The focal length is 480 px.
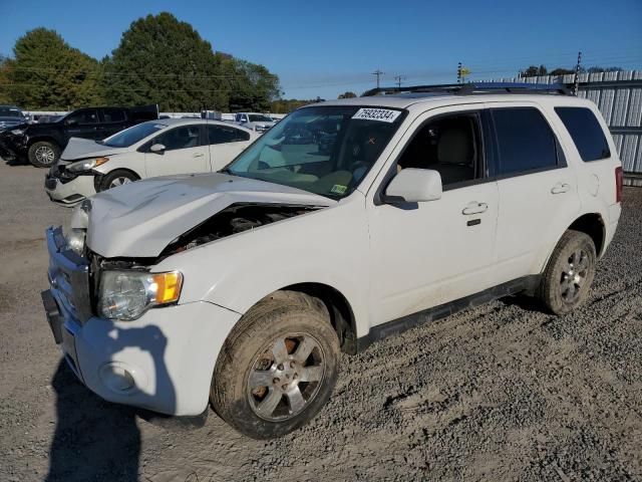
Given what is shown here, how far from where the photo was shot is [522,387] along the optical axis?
330 cm

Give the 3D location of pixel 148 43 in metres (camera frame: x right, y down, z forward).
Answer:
(-25.81, -29.57, 72.75)

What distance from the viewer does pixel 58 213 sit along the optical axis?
870cm

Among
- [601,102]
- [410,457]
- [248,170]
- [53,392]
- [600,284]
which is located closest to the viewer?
[410,457]

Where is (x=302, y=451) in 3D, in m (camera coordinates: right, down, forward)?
(-0.10, 1.17, 2.71)

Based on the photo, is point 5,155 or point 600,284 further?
point 5,155

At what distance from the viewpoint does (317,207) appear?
285 centimetres

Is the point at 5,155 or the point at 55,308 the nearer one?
the point at 55,308

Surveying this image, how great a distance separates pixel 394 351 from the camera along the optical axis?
3812 mm

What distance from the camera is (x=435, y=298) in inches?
135

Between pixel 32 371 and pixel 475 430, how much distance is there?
3.05 metres

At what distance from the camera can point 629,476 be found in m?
2.47

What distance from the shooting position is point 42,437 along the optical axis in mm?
2779

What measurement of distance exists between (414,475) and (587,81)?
43.5 ft

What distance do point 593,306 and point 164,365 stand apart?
162 inches

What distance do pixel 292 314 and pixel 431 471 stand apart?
1.09m

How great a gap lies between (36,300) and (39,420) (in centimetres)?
216

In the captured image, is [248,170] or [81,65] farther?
[81,65]

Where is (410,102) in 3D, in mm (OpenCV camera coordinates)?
(630, -968, 3402)

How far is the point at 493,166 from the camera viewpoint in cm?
361

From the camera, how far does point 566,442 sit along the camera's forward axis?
274cm

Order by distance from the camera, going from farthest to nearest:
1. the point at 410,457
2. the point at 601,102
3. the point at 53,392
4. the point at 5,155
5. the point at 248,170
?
1. the point at 5,155
2. the point at 601,102
3. the point at 248,170
4. the point at 53,392
5. the point at 410,457

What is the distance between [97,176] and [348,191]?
739 cm
